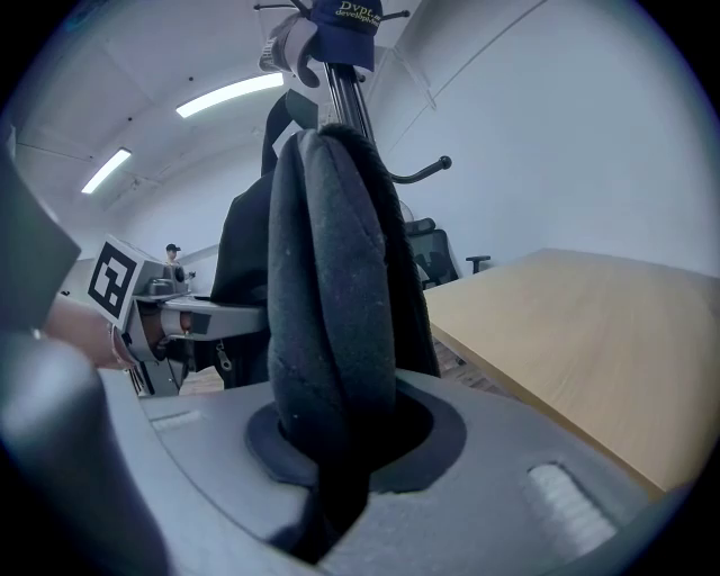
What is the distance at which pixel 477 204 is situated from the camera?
107.8 cm

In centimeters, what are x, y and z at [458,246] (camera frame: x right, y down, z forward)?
(89.8, -32.6, 141.3)

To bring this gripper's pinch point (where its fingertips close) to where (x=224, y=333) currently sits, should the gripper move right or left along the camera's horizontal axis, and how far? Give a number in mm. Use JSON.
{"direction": "left", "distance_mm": 109}

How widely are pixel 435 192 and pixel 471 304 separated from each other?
1.492 metres

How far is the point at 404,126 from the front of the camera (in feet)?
4.897

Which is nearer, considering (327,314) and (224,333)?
(327,314)

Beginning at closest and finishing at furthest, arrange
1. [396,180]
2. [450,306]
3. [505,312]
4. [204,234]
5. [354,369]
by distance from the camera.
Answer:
1. [354,369]
2. [396,180]
3. [505,312]
4. [450,306]
5. [204,234]

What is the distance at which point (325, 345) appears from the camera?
0.216 ft

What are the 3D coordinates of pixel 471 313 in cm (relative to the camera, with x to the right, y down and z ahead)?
(26.4, 7.3, 35.7)

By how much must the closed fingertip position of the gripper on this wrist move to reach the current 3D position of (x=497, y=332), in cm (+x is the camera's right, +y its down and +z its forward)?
(27.2, 4.3, 16.2)

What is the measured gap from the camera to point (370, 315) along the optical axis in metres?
0.069

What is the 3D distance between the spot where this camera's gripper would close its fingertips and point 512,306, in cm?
43.6

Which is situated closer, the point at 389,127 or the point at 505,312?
the point at 505,312

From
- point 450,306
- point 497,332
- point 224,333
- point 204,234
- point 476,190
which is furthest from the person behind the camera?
point 204,234

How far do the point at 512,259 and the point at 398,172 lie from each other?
171.0 cm

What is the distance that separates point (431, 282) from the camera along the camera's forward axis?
150.3cm

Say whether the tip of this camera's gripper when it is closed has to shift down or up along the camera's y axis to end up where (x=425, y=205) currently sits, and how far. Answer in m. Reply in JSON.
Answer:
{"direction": "up", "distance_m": 0.887}

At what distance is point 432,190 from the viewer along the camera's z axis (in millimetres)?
1506

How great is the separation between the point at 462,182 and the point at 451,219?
352 mm

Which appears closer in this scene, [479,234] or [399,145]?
[479,234]

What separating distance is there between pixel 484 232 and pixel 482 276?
81.4cm

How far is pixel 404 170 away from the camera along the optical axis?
1.824 metres

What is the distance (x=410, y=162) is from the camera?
166.7 centimetres

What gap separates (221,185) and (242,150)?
0.683m

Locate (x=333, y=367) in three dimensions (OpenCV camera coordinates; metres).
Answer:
(-0.011, 0.035, 0.065)

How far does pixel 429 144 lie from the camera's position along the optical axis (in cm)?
129.5

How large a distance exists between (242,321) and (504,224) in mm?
1398
